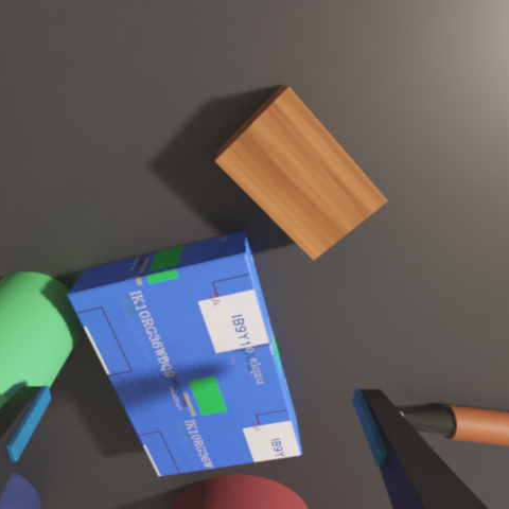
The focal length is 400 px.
(1) what's the in-plane offset to the marker at (x=488, y=426) from the tool tip's line
Solution: right 13.5 cm; down 5.7 cm
(2) lateral delta fingertips to the block at (x=299, y=173)
Solution: right 3.4 cm
(3) Need the left-right offset of the box at (x=191, y=354) wrt the fingertips.
Solution: left 0.6 cm
